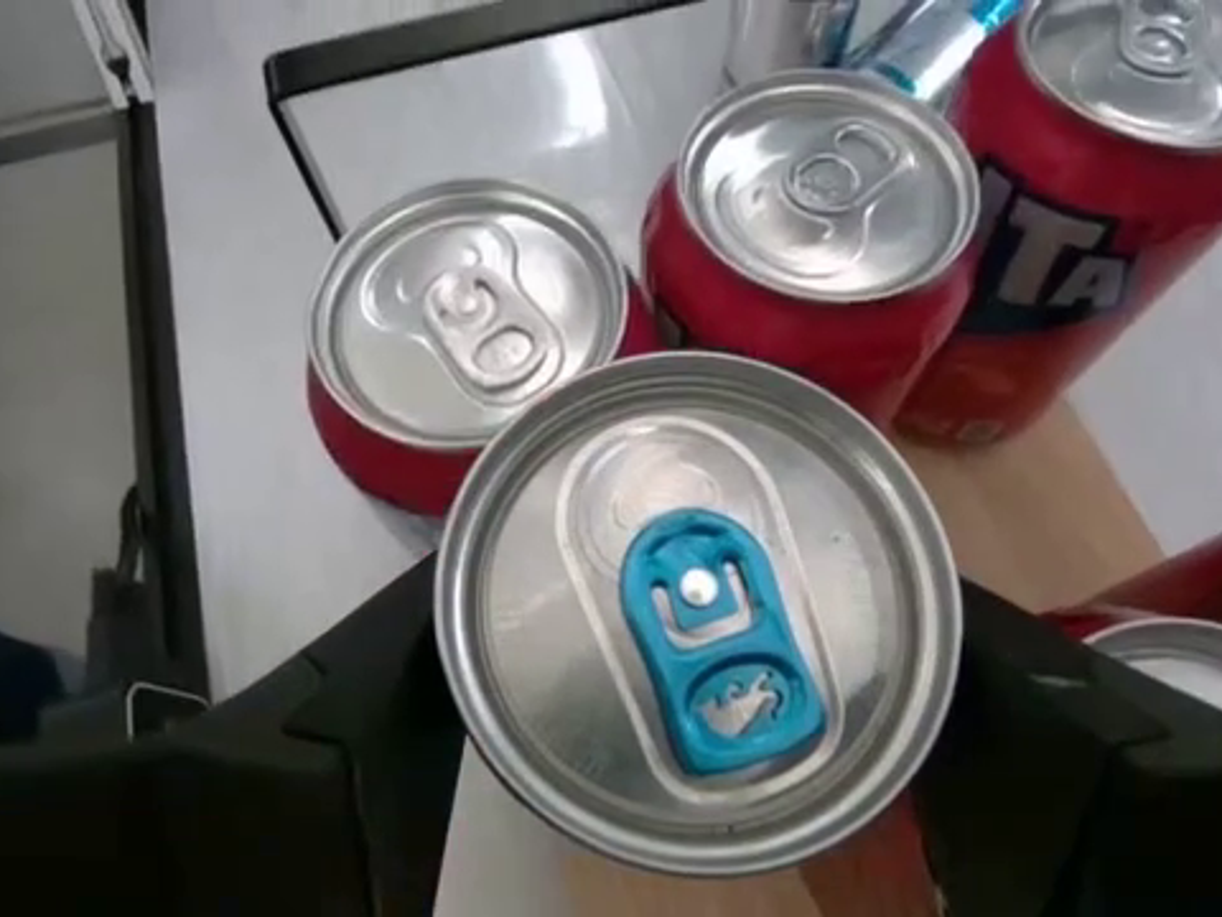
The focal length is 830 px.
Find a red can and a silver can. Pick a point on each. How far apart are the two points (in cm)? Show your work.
Red can: pixel (813, 217), depth ~ 14.8 cm
Silver can: pixel (1213, 661), depth ~ 11.3 cm
Offset in the image plane ~ 8.5 cm
Depth offset = 14.8 - 11.3 = 3.5 cm
Total distance = sqrt(offset in the image plane**2 + depth offset**2) = sqrt(8.5**2 + 3.5**2) = 9.2 cm
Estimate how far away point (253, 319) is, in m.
0.341
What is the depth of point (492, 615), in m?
0.084
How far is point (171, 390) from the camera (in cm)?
32.7
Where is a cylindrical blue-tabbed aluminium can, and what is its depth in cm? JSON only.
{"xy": [925, 42], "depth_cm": 32.9}
